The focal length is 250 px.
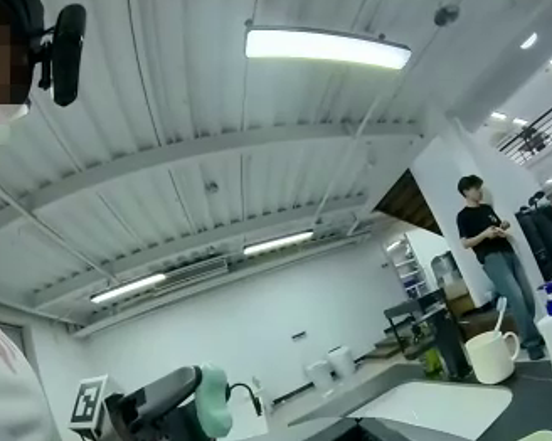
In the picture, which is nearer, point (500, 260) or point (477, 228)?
point (500, 260)

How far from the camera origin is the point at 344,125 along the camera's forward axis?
2759mm

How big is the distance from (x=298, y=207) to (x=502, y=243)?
302.7 cm

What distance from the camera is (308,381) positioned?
4062 millimetres

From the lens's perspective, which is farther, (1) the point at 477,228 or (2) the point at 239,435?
(1) the point at 477,228

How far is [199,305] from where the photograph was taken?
4.683 meters

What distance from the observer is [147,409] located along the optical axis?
223 millimetres

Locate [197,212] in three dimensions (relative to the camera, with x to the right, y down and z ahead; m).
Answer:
(-1.009, -0.114, 3.469)

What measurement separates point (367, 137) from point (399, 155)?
92.7 centimetres

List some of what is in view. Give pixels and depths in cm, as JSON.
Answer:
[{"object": "soap", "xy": [209, 399], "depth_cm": 23.7}]

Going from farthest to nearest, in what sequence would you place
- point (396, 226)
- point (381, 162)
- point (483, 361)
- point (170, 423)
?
point (396, 226) → point (381, 162) → point (483, 361) → point (170, 423)

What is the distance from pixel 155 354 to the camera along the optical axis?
13.991ft

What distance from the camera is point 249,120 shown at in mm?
2448

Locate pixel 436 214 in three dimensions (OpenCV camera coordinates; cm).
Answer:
(215.8, -18.3, 307.1)

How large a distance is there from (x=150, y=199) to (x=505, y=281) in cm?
364.1

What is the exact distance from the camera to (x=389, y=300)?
15.552ft

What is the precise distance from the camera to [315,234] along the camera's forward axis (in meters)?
4.901

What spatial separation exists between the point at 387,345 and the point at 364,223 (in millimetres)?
2564
